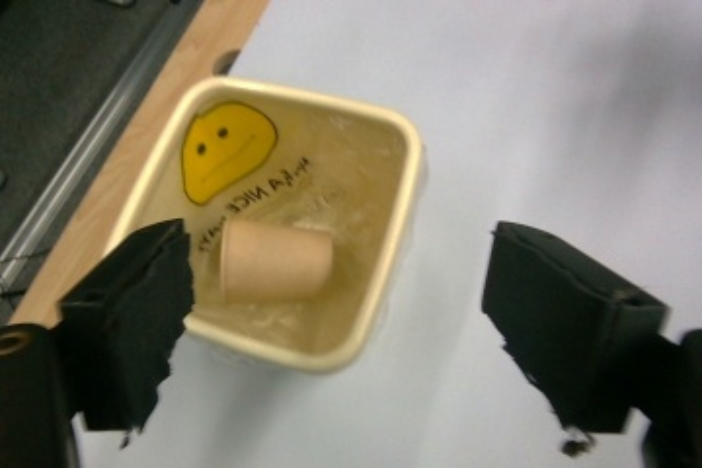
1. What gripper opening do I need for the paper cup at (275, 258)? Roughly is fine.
6 centimeters.
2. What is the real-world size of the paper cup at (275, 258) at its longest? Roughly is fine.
8 centimeters.
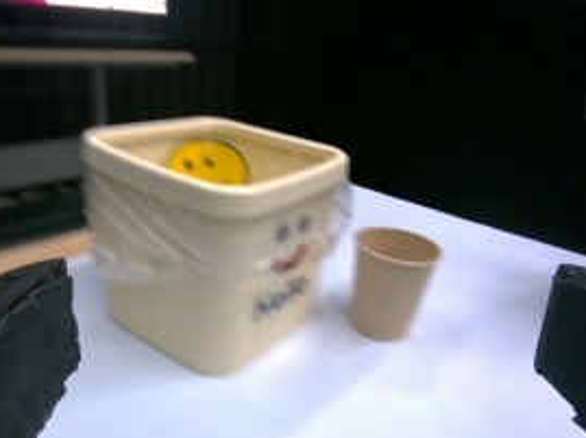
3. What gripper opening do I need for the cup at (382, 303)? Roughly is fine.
6 centimeters.
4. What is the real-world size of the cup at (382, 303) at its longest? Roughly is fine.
10 centimeters.
